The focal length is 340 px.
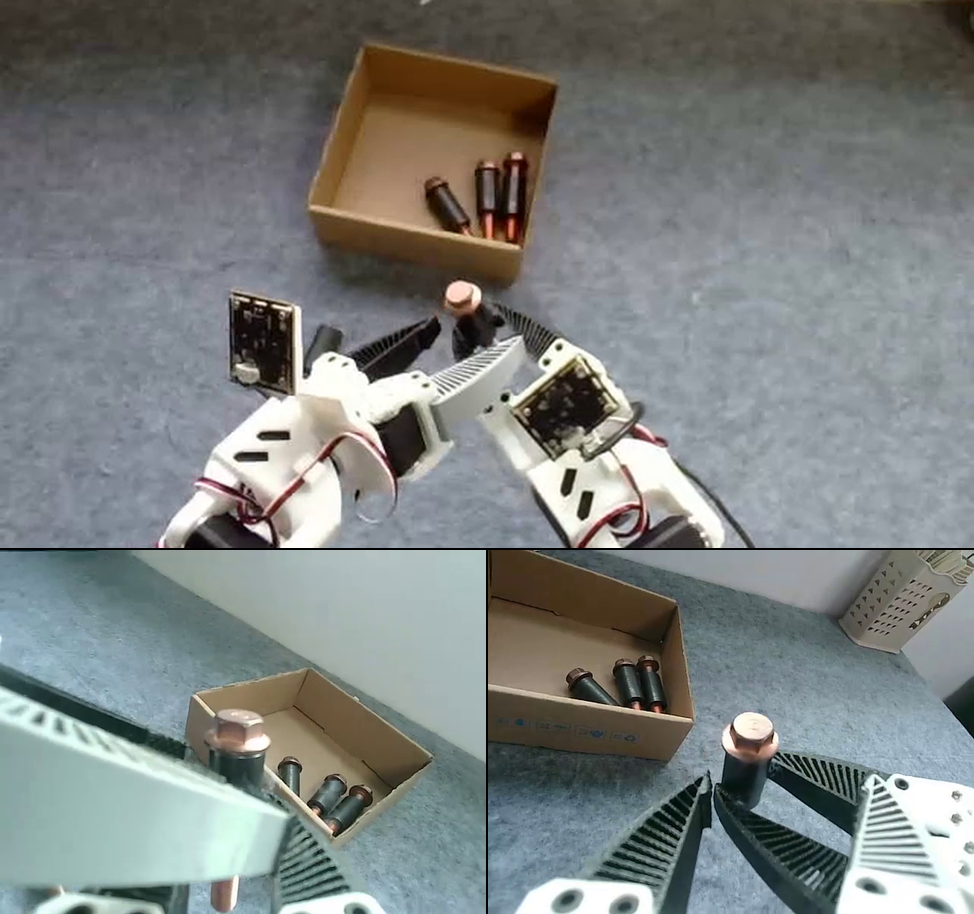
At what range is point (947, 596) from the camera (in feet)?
1.981

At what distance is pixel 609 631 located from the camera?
33.2 centimetres

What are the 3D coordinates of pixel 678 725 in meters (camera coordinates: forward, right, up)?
(0.237, -0.037, 0.005)

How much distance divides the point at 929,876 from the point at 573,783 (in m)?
0.214

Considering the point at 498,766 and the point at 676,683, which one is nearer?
the point at 498,766

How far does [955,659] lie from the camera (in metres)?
0.921

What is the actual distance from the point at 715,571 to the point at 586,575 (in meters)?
0.250

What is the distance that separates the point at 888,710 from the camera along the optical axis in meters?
0.502

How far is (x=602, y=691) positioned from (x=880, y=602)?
1.677 feet

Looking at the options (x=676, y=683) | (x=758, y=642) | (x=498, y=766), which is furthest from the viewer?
(x=758, y=642)

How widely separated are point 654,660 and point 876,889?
27.5 cm

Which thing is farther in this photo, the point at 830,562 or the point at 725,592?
the point at 830,562

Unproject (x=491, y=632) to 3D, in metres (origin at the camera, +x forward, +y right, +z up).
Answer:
(0.269, -0.189, 0.079)

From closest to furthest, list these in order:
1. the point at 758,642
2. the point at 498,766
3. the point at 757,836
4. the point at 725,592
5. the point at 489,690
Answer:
the point at 757,836 < the point at 489,690 < the point at 498,766 < the point at 758,642 < the point at 725,592

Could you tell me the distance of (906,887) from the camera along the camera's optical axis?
0.226 ft

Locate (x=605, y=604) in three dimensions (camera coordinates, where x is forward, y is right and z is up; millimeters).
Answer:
(313, -115, 116)

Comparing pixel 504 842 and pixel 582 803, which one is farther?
pixel 582 803

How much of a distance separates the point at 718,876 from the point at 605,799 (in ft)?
0.306

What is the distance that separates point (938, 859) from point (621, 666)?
26.6cm

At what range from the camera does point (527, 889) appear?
18.2 centimetres

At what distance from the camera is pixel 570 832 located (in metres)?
0.209

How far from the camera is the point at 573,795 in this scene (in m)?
0.223

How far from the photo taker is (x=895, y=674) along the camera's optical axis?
59.9cm
